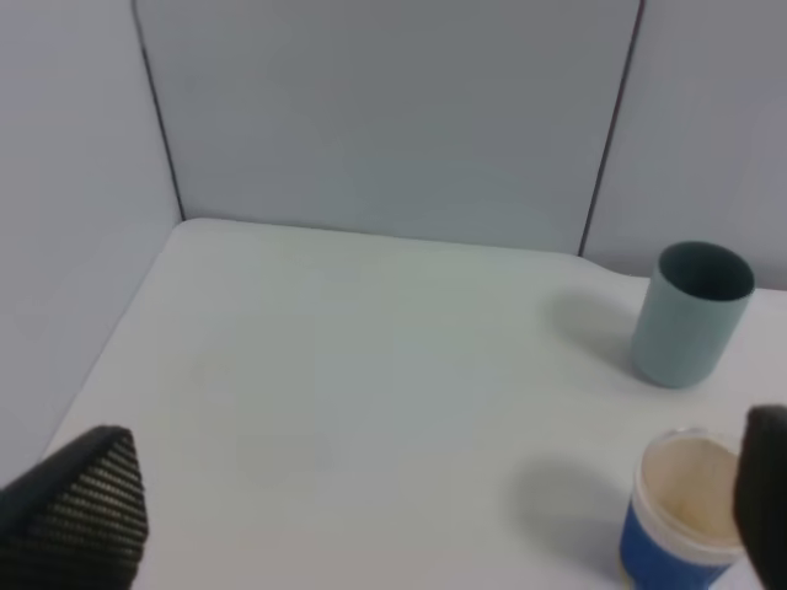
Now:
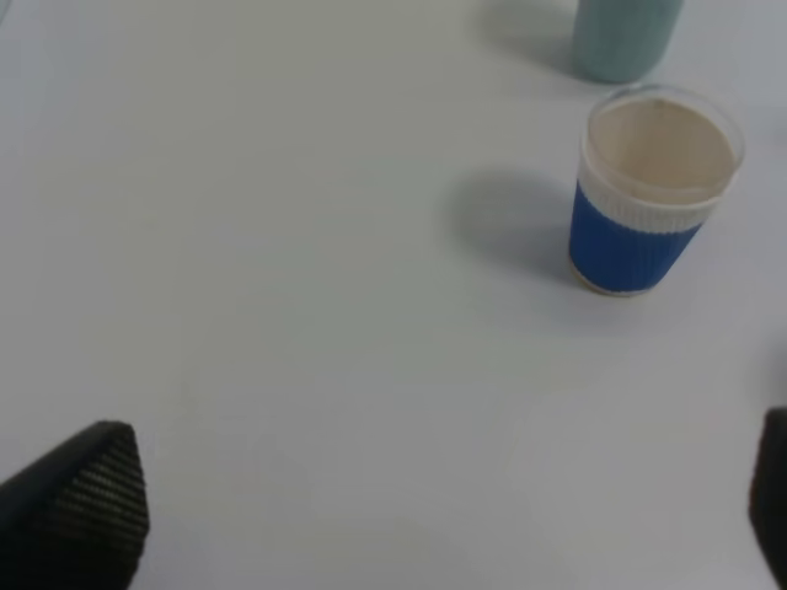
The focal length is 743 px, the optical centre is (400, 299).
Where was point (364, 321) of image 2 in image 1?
out of view
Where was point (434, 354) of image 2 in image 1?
out of view
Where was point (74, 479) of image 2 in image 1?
on the gripper
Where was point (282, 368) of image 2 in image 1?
out of view
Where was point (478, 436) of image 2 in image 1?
out of view
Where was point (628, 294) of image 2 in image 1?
out of view
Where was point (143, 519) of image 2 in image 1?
on the gripper
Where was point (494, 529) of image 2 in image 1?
out of view
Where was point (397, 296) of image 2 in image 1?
out of view
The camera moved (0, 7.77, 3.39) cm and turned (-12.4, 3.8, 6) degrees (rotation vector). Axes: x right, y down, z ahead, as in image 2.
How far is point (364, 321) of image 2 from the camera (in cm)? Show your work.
Match in image 1: out of view, so can't triangulate
Depth by eye: about 35.4 cm
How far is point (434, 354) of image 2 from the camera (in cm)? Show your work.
Match in image 1: out of view, so can't triangulate
Depth by eye: about 34.3 cm
